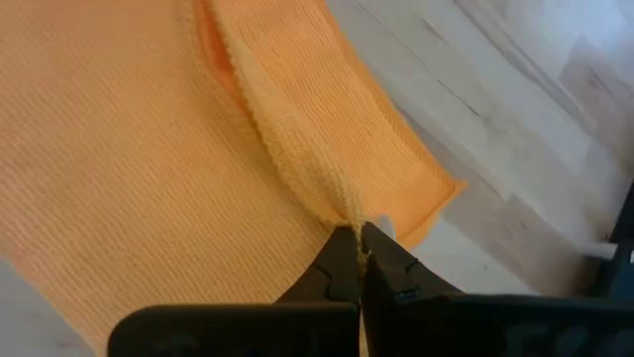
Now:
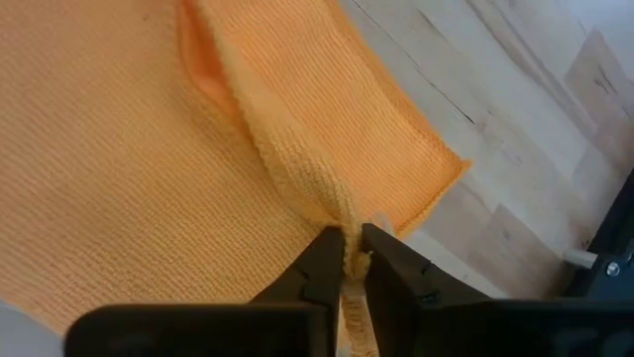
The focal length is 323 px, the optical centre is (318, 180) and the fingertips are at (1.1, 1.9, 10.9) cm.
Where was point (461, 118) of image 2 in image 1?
[466, 111]
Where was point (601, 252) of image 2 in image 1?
[622, 240]
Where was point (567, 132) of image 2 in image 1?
[569, 128]
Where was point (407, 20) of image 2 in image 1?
[411, 25]
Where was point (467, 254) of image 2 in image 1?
[488, 245]
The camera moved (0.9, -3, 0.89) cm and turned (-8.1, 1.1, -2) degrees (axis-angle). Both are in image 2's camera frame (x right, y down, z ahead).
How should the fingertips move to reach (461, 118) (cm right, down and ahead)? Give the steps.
Same point in image 1: (466, 111)
Lens distortion: small
With the camera's turn undone = (466, 111) rotated by (8.1, -1.1, 2) degrees = (468, 68)
Disparity in y = 68 - 118 = -50 px
Pixels from centre = 68 - 180 = -112 px
Depth = (focal length · move down - pixels from centre · move ahead) / disparity = (323 · (-3) - (-112) · 0.89) / (-50) = (-969 - (-99.68)) / (-50) = -869.32 / (-50) = 17.4 cm
Right of the camera = (x - centre x) · depth / focal length = (461 - 318) · 17.4 / 323 = 7.7 cm
Down from the camera = (y - centre y) · depth / focal length = (118 - 180) · 17.4 / 323 = -3.3 cm
Offset = (right, down, depth) - fingertips = (7.7, -3.3, 17.4) - (1.1, 1.9, 10.9) = (6.6, -5.2, 6.5) cm
Between the fingers? no
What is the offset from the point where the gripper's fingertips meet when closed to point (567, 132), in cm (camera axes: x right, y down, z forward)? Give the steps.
Same point in image 1: (569, 128)
Lens distortion: small
With the camera's turn undone = (569, 128) rotated by (8.1, -1.1, 2) degrees = (569, 90)
Disparity in y = 90 - 132 = -42 px
Pixels from centre = 90 - 180 = -90 px
Depth = (focal length · move down - pixels from centre · move ahead) / disparity = (323 · (-3) - (-90) · 0.89) / (-42) = (-969 - (-80.1)) / (-42) = -888.9 / (-42) = 21.2 cm
Right of the camera ≈ 16.6 cm
Down from the camera ≈ -3.2 cm
Offset = (right, down, depth) - fingertips = (16.6, -3.2, 21.2) - (1.1, 1.9, 10.9) = (15.5, -5.1, 10.3) cm
Between the fingers? no
